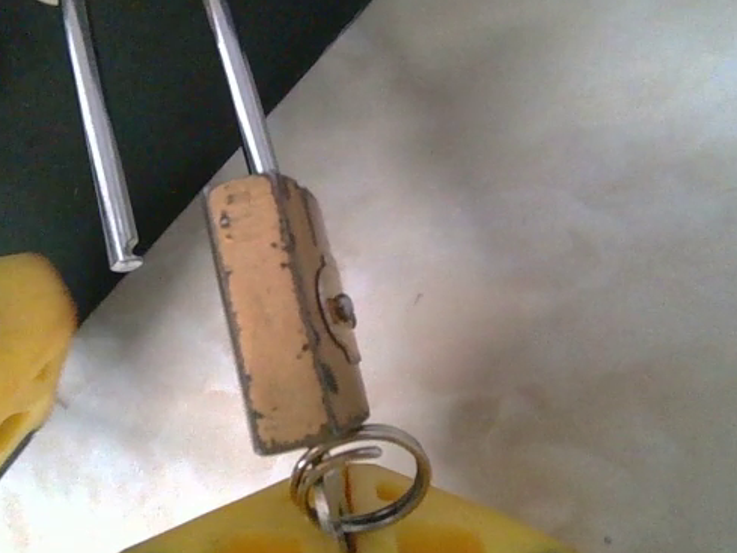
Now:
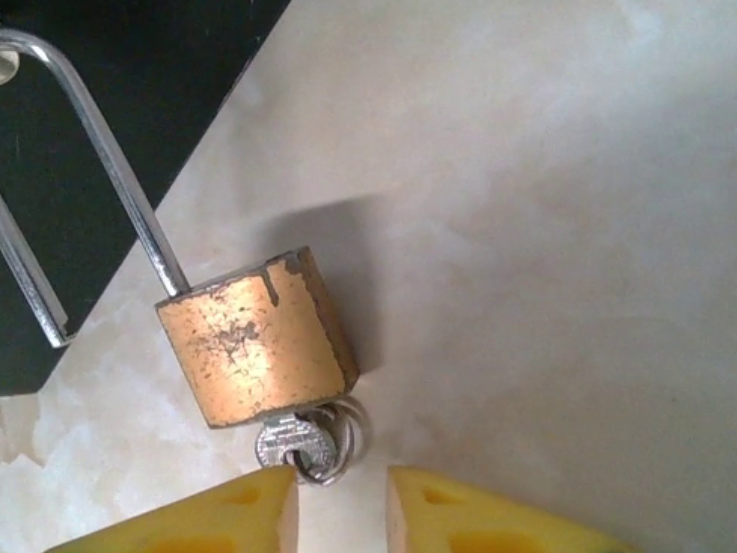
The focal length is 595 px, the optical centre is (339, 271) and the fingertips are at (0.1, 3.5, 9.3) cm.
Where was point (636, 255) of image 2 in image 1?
out of view
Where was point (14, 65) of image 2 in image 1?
out of view
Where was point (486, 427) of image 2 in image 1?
[599, 400]
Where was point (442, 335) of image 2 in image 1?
[555, 303]
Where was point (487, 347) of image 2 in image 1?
[608, 319]
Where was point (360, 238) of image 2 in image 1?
[470, 197]
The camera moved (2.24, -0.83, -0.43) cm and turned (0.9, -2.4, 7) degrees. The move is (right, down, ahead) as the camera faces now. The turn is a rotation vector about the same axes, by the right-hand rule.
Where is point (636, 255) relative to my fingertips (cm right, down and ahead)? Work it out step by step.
Same point in image 1: out of view, so can't triangulate
Depth ≈ 8.0 cm
Right of the camera = (x - centre x) × depth / focal length = (636 - 339) × 8.0 / 595 = 4.0 cm
Down from the camera = (y - centre y) × depth / focal length = (255 - 271) × 8.0 / 595 = -0.2 cm
Offset = (right, down, depth) - fingertips = (4.0, -0.2, 8.0) - (0.1, 3.5, 9.3) = (3.9, -3.7, -1.3) cm
If I closed now, would that point be between the fingertips? no
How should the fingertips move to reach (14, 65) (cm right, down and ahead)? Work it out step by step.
Same point in image 1: out of view, so can't triangulate
Depth ≈ 10.6 cm
Right of the camera = (x - centre x) × depth / focal length = (14 - 339) × 10.6 / 595 = -5.8 cm
Down from the camera = (y - centre y) × depth / focal length = (65 - 271) × 10.6 / 595 = -3.7 cm
Offset = (right, down, depth) - fingertips = (-5.8, -3.7, 10.6) - (0.1, 3.5, 9.3) = (-5.9, -7.2, 1.3) cm
If I closed now, would that point be between the fingertips? no
